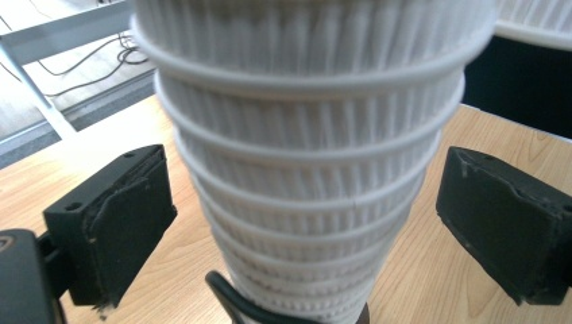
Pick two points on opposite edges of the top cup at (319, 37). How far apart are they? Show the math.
Physical span ≈ 5.5 cm
Opposite edges: (146, 37), (470, 37)
Span in pixels = 470 - 146 = 324 px
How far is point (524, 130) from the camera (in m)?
0.389
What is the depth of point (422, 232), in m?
0.288
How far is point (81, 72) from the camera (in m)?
1.779
